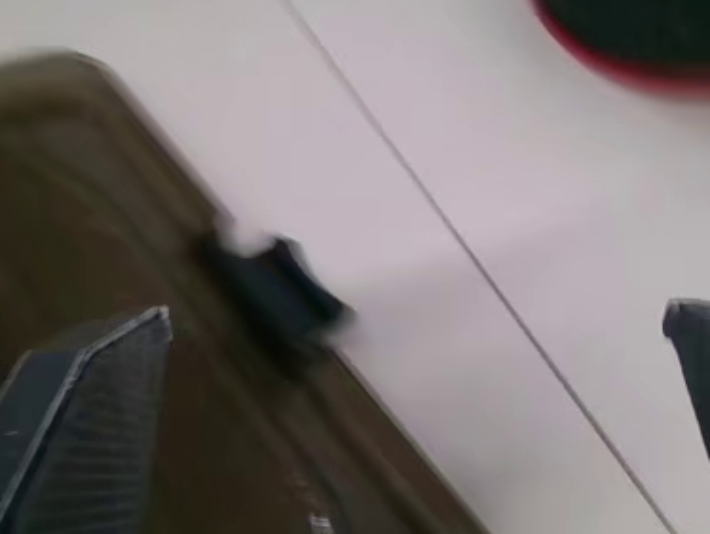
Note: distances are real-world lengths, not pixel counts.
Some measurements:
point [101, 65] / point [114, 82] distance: 10 millimeters
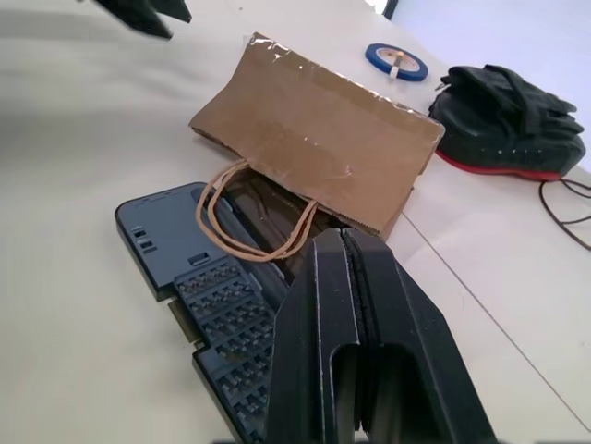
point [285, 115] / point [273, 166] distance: 47 millimeters
